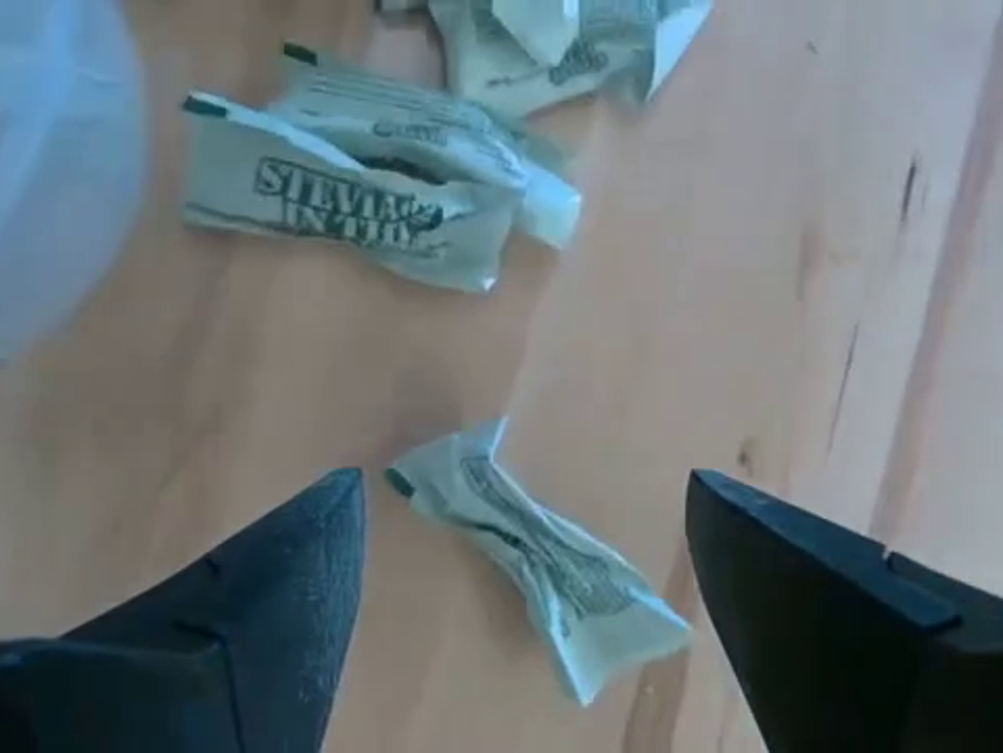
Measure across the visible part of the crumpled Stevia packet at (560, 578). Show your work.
Real span: about 6.2 cm
Opposite edges: (441, 440), (636, 667)
Apparent span = sqrt((636 - 441)^2 + (667 - 440)^2) = 299 px
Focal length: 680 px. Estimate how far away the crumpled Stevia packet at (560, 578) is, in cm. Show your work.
Distance = focal length * real span / apparent span = 680 * 6.2 / 299 = 14.1 cm
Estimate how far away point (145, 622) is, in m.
0.061
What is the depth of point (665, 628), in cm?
14.0
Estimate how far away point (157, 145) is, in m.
0.124
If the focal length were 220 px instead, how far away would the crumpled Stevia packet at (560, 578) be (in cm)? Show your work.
Distance = focal length * real span / apparent span = 220 * 6.2 / 299 = 4.6 cm
